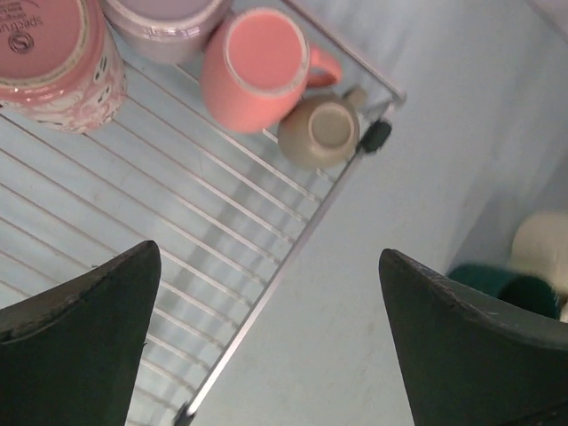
> How far is the rack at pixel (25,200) from my fingertips? A rough figure will do.
30 centimetres
> The dark green cup, left of the hand or right of it?
right
> In the approach direction, what's the distance between the fingertips and the dark green cup? A rough figure will do.
12 centimetres
